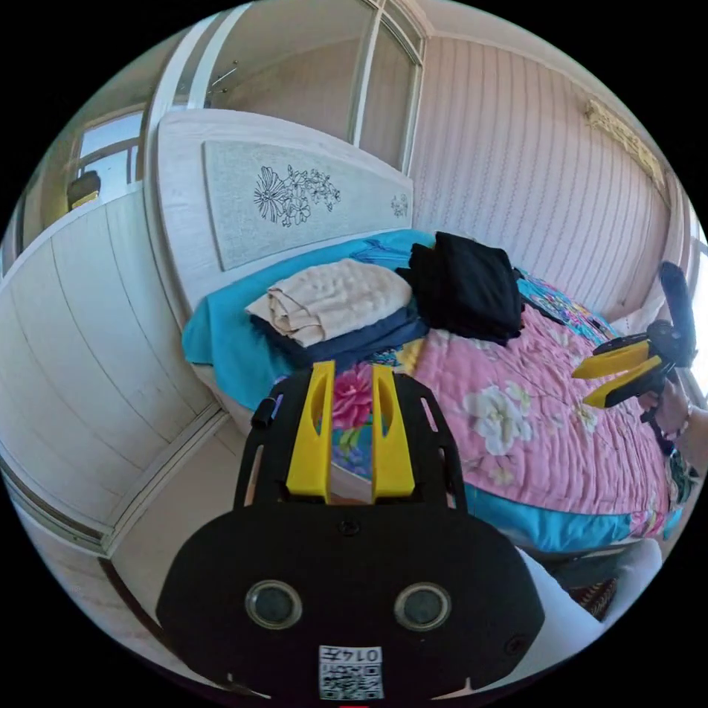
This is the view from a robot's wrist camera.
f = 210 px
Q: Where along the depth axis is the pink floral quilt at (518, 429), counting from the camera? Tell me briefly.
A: Roughly 13.2 inches from the viewpoint.
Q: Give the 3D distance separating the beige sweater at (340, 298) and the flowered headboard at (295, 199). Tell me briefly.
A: I'd say 23.0 inches.
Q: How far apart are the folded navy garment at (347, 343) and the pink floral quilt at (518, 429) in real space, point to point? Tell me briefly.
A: Close to 15.9 inches.
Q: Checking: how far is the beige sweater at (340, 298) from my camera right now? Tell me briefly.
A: I'd estimate 19.3 inches.
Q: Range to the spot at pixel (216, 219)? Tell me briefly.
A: That's 18.7 inches.
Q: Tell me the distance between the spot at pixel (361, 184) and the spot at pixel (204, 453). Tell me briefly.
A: It's about 73.6 inches.
